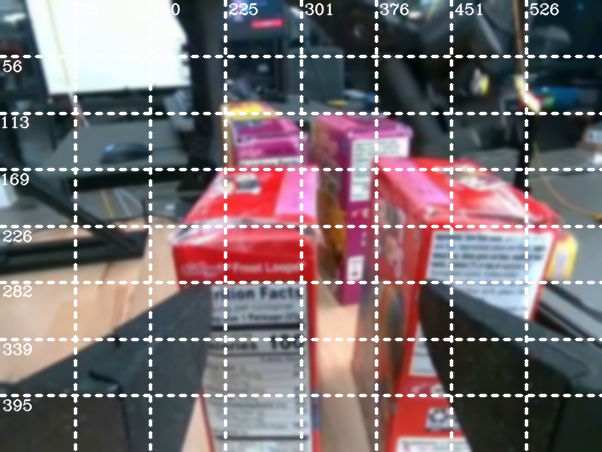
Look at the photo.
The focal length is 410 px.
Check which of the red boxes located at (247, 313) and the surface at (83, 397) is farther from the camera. That's the red boxes located at (247, 313).
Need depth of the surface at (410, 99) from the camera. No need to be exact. Maybe 45 cm.
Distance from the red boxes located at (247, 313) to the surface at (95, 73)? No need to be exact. Estimated: 297 cm.
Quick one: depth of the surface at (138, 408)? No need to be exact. I'd say 6 cm.
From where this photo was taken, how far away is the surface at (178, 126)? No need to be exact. Around 103 cm.
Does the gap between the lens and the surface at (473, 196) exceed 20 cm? no
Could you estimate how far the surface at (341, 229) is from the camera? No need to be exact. The camera is 27 cm from the surface at (341, 229).
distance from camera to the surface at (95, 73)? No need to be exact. 257 cm from the camera.
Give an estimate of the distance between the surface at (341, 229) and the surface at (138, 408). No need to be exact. About 22 cm, straight-line.
